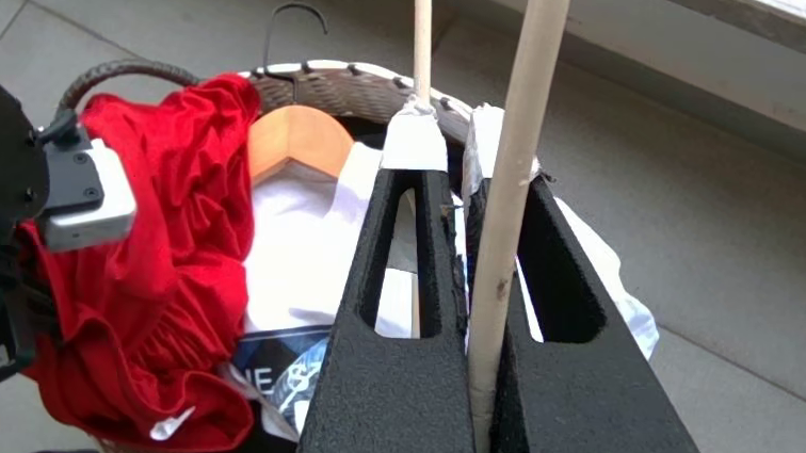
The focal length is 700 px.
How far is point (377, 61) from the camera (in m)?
0.882
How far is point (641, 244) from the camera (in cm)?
76.3
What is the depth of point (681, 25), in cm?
62.7
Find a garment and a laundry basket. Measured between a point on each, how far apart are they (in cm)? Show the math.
Garment: at (178, 269), depth: about 44.0 cm
Laundry basket: at (349, 87), depth: about 52.6 cm
Difference across the image: about 15.9 cm
Depth difference = 52.6 - 44.0 = 8.6 cm
Total distance = sqrt(difference across the image^2 + depth difference^2) = sqrt(15.9^2 + 8.6^2) = 18.1 cm
